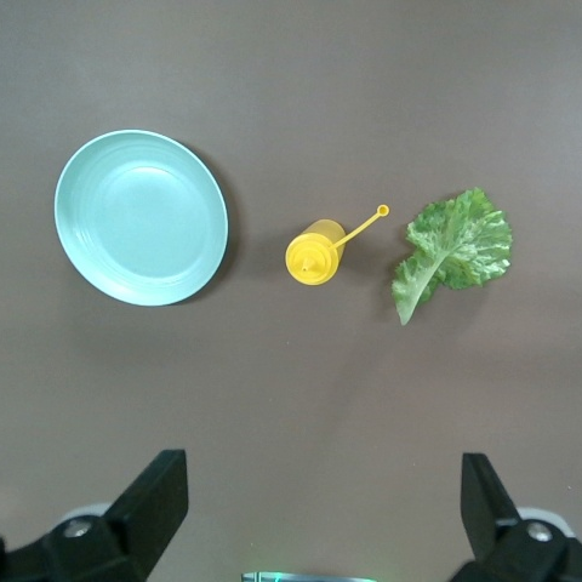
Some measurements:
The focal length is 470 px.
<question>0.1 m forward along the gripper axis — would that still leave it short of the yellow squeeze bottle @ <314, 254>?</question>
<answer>yes</answer>
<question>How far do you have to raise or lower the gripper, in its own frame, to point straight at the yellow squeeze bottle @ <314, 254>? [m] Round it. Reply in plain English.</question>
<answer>The TCP, moving up or down in the end effector's frame to center on the yellow squeeze bottle @ <314, 254>, needs to go 0.06 m up.</answer>
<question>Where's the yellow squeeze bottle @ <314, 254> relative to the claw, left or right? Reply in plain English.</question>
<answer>Compared with the jaws, the yellow squeeze bottle @ <314, 254> is off to the left.</answer>
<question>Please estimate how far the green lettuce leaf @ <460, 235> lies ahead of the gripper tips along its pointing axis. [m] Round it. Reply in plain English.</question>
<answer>Projected onto the approach axis, the distance from the fingertips to the green lettuce leaf @ <460, 235> comes to 0.39 m.</answer>
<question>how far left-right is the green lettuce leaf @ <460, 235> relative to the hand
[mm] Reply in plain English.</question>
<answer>The side-to-side move that centers the gripper on the green lettuce leaf @ <460, 235> is 130 mm right.</answer>
